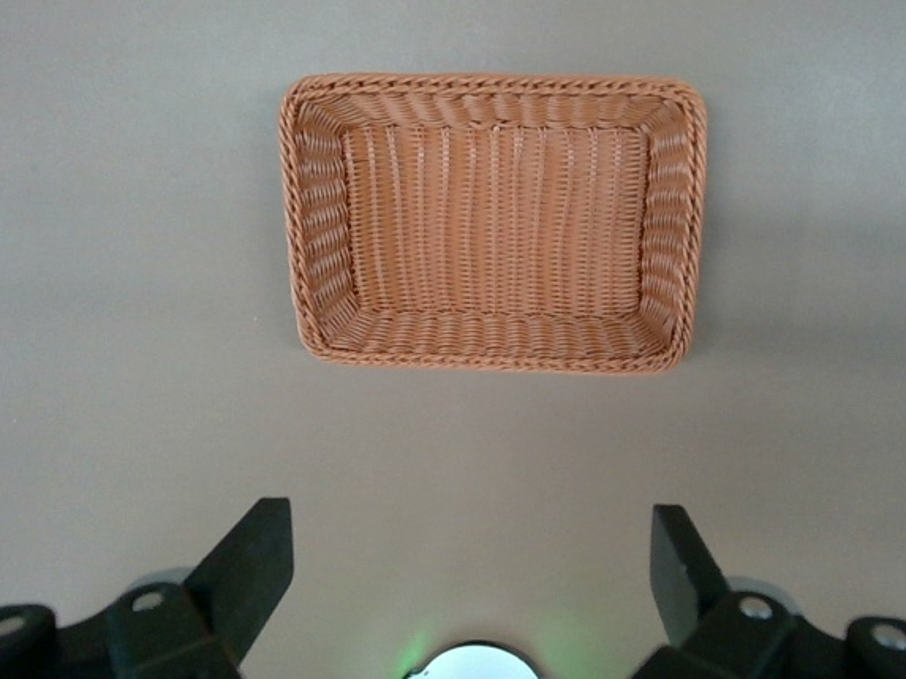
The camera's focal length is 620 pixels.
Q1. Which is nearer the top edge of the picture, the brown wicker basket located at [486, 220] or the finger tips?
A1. the brown wicker basket located at [486, 220]

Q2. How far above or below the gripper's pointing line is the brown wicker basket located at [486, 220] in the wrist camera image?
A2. up by 4.1 inches

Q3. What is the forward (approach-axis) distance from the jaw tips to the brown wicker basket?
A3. about 16.4 inches

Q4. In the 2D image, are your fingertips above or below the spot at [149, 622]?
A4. above

